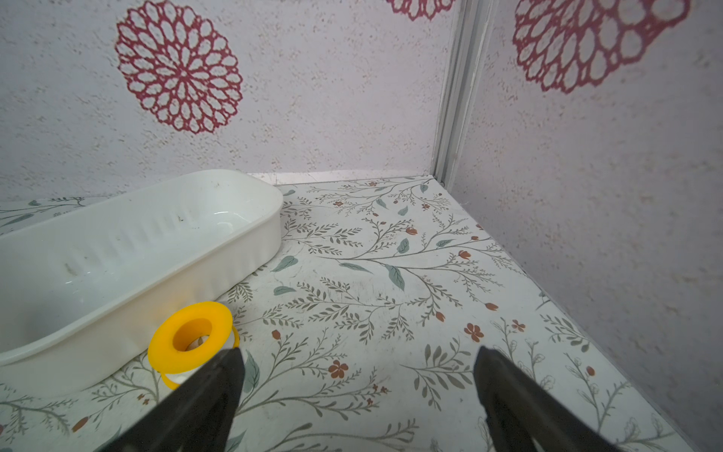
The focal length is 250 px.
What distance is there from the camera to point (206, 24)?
380mm

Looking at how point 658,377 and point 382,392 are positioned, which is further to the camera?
point 658,377

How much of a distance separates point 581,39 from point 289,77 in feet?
1.304

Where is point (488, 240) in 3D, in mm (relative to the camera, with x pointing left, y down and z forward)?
(-180, 25, 350)

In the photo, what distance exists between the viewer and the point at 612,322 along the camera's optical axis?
0.261 metres

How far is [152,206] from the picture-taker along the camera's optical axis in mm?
315

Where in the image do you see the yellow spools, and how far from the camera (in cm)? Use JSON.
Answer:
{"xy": [191, 337], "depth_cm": 21.5}

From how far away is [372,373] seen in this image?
205mm

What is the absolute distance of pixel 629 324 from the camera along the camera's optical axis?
0.248m

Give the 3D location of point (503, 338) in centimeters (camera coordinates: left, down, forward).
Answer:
(-13.3, 10.0, 23.1)

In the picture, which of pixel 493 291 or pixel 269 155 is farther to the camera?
pixel 269 155

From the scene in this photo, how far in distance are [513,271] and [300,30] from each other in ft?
1.478

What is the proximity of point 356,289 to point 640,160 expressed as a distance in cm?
29.2

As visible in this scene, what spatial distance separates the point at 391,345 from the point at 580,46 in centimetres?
35.8

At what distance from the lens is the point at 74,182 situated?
17.45 inches

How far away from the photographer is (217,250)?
22.9 cm

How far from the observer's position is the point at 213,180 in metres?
0.355

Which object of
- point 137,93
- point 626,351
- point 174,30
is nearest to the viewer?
point 626,351
